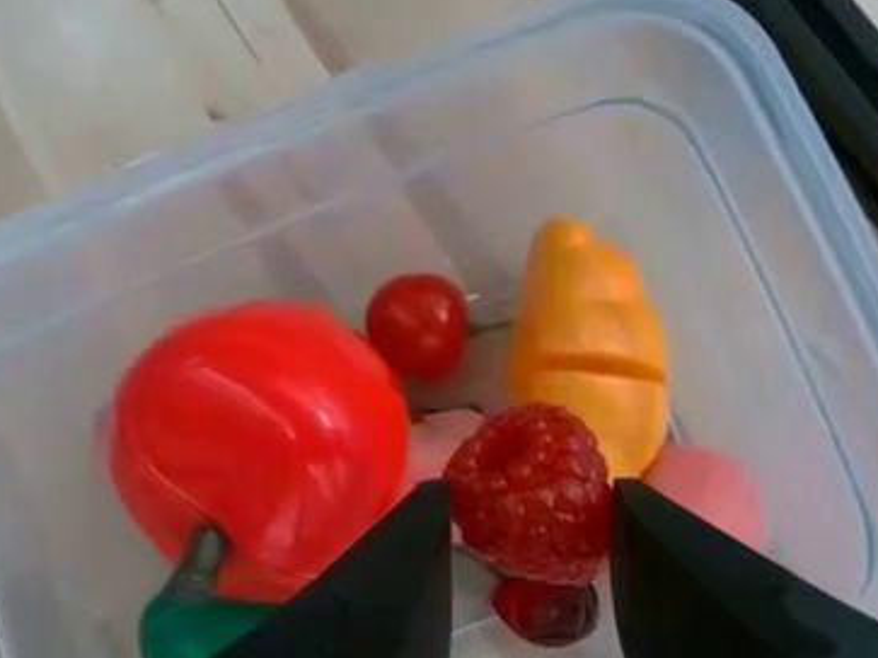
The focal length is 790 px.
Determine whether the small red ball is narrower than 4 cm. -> yes
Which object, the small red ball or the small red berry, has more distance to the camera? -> small red ball
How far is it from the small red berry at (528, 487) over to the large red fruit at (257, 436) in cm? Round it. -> 6
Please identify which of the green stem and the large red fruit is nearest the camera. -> large red fruit
